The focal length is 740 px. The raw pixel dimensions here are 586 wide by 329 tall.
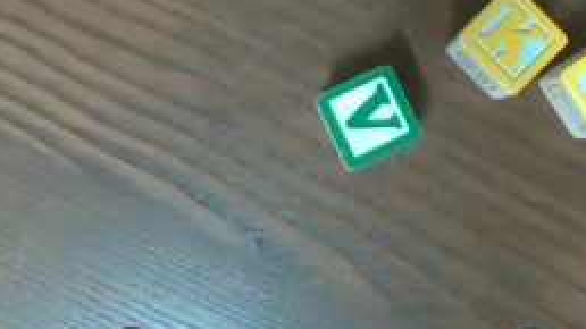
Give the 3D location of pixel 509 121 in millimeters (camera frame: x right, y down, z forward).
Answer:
(88, -18, 296)

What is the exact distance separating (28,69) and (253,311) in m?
0.134

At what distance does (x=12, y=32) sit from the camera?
303 mm

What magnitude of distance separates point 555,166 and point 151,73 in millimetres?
169

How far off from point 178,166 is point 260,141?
35 mm

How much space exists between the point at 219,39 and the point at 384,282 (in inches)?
4.68

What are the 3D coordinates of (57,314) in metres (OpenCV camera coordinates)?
(-0.094, 0.060, 0.305)

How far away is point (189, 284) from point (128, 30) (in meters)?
0.106

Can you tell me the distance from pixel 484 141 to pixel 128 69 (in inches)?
5.82

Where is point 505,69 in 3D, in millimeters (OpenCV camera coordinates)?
(78, -35, 265)

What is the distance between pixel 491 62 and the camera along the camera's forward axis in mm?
265

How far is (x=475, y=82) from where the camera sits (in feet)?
0.971

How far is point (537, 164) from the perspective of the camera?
0.972 ft

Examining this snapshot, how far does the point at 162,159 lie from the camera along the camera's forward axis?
0.302 metres

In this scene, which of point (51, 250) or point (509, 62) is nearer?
point (509, 62)

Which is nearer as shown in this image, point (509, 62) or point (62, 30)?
point (509, 62)

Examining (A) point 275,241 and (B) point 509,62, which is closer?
(B) point 509,62

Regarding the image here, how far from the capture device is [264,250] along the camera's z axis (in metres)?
0.301

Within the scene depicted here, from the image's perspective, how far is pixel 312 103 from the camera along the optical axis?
0.982 feet

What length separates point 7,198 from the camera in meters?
0.305

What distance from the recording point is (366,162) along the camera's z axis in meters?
0.269
